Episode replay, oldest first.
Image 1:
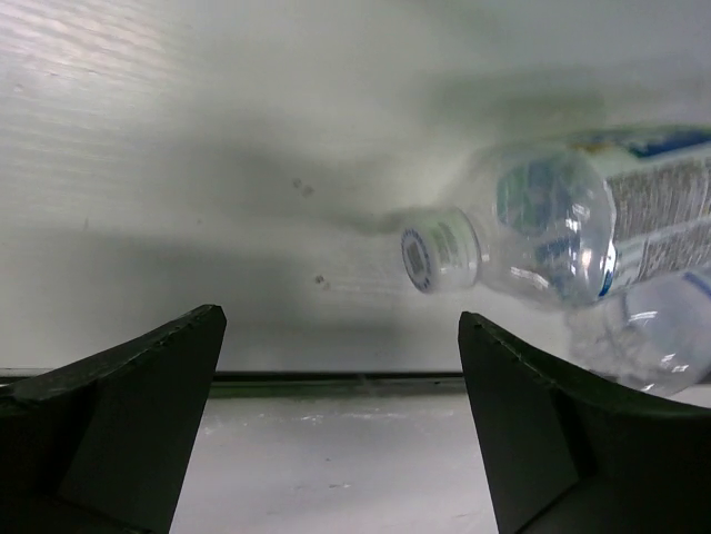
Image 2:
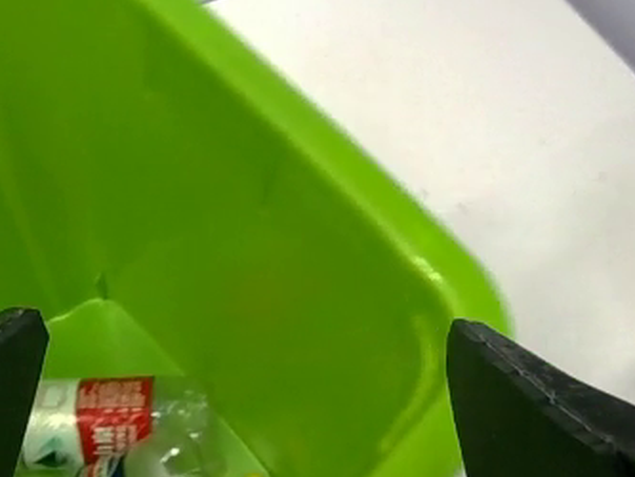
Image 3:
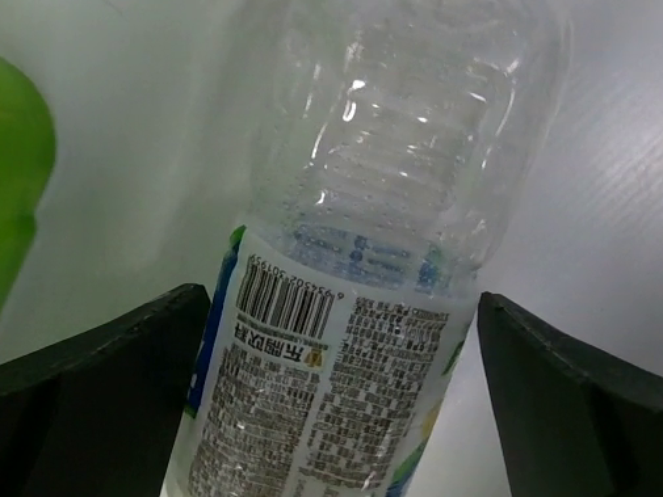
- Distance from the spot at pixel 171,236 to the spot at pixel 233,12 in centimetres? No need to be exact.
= 8
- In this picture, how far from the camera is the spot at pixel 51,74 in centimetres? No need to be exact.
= 17
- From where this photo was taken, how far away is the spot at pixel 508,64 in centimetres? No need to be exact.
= 16
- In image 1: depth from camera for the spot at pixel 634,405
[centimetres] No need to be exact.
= 7
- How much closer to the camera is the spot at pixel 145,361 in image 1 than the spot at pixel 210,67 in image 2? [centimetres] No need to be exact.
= 17
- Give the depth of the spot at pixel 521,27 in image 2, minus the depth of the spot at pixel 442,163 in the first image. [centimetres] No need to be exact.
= 63
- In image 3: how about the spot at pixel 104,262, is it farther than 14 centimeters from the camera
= Yes
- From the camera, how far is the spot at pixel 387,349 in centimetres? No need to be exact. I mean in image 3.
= 12
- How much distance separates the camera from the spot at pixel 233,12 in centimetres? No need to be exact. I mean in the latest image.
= 16
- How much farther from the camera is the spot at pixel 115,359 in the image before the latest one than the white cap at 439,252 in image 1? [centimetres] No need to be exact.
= 42
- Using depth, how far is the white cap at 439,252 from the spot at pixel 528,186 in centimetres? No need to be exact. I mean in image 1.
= 5
